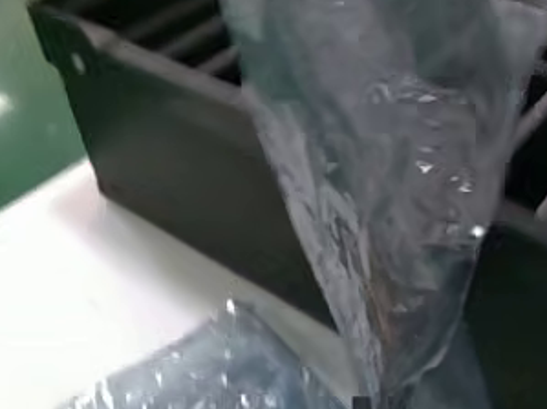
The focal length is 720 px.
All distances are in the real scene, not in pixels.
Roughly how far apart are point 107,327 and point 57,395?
0.168ft

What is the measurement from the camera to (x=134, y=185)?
1.679 feet

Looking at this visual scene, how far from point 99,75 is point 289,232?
6.00 inches

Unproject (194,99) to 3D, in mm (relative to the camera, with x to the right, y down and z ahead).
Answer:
(-42, -57, 391)

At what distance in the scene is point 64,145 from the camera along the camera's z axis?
215.7 centimetres

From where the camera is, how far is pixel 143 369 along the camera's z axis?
1.329 feet

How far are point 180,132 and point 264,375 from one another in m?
0.15

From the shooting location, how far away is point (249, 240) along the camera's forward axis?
0.45 m

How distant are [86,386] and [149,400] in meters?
0.06

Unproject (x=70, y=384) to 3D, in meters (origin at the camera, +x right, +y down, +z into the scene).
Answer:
(-0.117, 0.104, 0.439)

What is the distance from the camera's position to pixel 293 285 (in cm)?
44.2

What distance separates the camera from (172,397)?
396 mm

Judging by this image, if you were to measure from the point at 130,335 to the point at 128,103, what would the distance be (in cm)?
14.3

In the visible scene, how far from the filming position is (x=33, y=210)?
1.851 ft

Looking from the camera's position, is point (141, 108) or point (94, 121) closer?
point (141, 108)

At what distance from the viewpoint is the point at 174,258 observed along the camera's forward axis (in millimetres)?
508

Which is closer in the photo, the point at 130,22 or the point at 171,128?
the point at 171,128

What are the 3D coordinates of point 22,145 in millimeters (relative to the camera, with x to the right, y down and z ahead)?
(-727, -177, 2181)

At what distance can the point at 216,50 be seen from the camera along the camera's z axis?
18.89 inches

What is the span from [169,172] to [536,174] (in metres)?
0.23
